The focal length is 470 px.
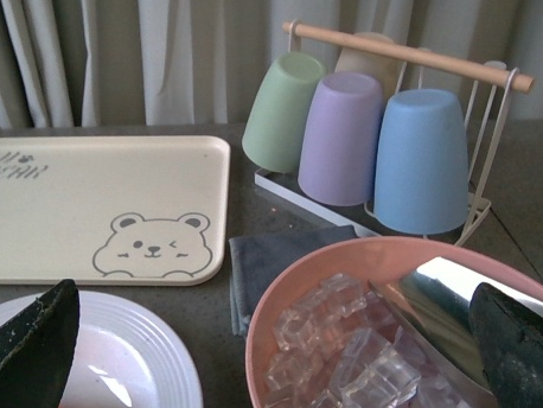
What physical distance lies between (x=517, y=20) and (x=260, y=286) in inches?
21.90

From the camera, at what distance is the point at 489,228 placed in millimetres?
509

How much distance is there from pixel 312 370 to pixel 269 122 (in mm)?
251

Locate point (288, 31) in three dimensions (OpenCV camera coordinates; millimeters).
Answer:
(18, -183, 496)

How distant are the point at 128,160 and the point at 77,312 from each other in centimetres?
52.8

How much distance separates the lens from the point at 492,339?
9.7 centimetres

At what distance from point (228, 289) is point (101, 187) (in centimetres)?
22.7

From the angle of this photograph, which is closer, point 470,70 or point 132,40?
point 470,70

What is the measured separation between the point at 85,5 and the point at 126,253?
0.334 m

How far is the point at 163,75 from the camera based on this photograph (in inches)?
24.63

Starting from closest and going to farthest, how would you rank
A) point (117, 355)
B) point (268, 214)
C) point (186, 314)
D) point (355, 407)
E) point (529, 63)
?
1. point (355, 407)
2. point (117, 355)
3. point (186, 314)
4. point (268, 214)
5. point (529, 63)

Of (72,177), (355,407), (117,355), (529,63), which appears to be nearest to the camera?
(355,407)

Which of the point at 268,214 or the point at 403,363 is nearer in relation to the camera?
the point at 403,363

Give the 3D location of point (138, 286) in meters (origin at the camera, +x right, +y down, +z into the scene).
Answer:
(-0.120, 0.074, 0.419)

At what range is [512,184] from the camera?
580mm

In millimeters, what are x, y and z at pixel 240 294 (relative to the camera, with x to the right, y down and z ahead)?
(-27, 77, 403)

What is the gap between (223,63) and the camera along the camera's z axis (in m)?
0.635

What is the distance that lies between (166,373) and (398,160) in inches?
9.39

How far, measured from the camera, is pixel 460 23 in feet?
2.030

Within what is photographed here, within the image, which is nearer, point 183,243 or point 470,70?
point 470,70

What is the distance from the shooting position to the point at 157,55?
60.6 cm

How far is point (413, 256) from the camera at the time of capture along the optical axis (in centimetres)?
32.2

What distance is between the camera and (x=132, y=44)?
24.70 inches
